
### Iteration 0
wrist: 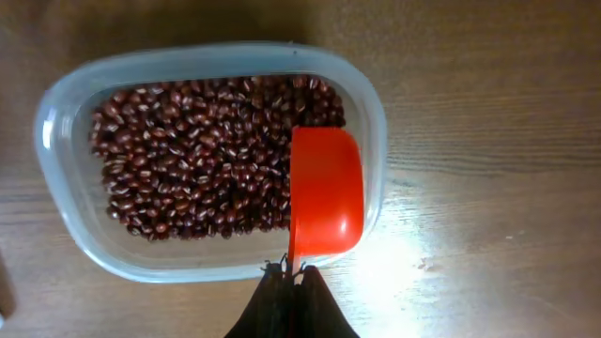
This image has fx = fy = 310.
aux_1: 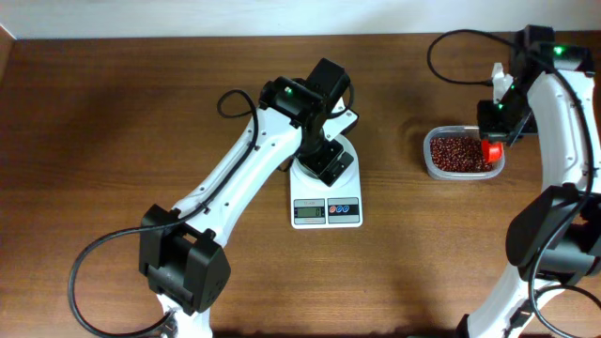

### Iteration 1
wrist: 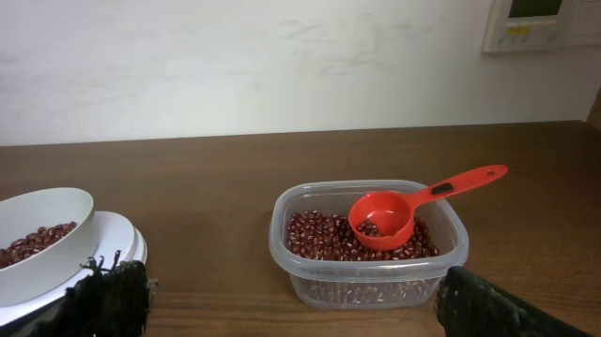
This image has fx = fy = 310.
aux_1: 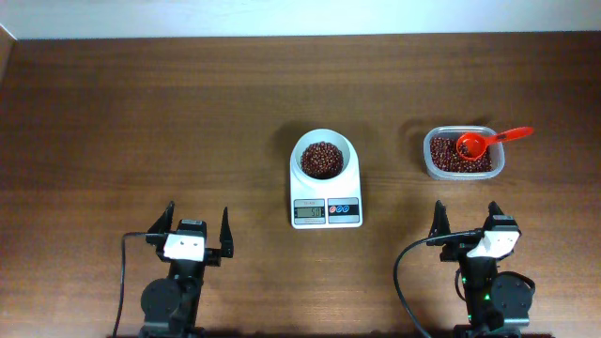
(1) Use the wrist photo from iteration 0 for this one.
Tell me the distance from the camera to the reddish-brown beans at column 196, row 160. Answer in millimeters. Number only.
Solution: 169
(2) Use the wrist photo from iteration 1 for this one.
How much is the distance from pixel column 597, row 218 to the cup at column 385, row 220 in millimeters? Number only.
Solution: 273
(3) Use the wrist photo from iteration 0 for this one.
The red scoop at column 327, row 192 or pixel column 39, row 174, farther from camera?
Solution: pixel column 39, row 174
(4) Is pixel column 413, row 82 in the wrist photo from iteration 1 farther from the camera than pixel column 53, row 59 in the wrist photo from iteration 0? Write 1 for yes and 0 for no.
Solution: 1
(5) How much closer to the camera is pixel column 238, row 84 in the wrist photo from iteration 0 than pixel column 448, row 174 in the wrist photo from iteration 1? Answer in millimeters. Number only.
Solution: 297
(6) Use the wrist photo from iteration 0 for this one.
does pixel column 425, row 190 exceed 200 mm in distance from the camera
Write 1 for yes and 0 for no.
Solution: 1
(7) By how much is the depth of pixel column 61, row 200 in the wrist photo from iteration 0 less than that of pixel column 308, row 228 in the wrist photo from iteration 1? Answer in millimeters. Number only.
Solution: 151
